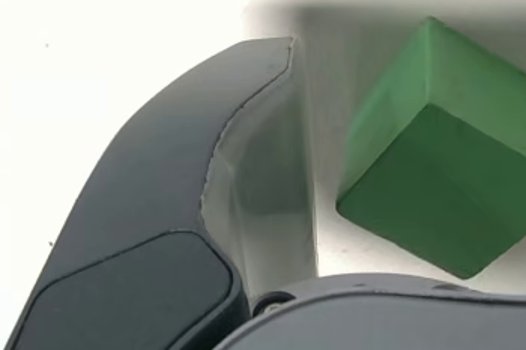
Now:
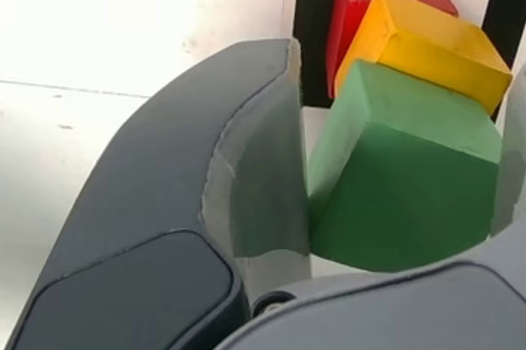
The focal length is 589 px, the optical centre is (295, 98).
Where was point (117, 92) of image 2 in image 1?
out of view
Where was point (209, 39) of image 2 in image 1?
out of view
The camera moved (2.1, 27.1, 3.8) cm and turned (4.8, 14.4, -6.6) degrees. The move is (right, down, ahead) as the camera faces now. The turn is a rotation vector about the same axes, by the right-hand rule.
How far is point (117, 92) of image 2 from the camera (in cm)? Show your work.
Same point in image 1: out of view, so can't triangulate
Depth by eye ≈ 26.7 cm
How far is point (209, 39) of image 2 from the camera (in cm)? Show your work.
Same point in image 1: out of view, so can't triangulate
Depth by eye ≈ 25.4 cm
